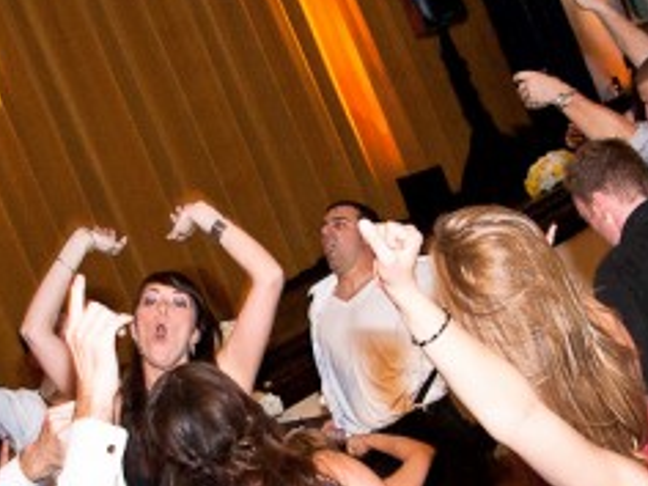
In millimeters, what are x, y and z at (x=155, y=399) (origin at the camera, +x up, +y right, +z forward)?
(-273, -294, 2170)

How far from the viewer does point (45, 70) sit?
24.2 feet

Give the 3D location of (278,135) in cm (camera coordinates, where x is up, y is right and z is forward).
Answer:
(71, -30, 837)

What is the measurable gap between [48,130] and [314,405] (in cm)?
237

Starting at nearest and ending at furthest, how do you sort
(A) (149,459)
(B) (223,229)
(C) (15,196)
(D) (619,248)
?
(A) (149,459) → (D) (619,248) → (B) (223,229) → (C) (15,196)

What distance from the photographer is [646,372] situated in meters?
2.56

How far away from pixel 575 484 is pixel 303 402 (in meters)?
4.50

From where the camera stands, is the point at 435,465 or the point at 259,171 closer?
the point at 435,465

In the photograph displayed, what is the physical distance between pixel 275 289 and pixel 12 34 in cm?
440

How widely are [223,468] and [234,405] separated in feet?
0.36

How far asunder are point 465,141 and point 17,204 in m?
3.84

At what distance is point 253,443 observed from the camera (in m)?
2.11

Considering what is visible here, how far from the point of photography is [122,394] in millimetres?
3413

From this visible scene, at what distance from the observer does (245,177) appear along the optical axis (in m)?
8.10

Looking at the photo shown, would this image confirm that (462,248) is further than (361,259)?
No

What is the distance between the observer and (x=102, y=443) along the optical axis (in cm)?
190

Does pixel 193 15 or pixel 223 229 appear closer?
pixel 223 229

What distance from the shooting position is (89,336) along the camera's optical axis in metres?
1.89

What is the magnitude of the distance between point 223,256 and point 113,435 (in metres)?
5.78

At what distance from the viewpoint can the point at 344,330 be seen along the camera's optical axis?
13.2 feet

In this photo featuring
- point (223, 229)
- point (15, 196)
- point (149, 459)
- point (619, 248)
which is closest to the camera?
point (149, 459)

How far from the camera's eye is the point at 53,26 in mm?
7475

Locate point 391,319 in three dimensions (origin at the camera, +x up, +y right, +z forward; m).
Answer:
(-0.24, 0.21, 3.96)
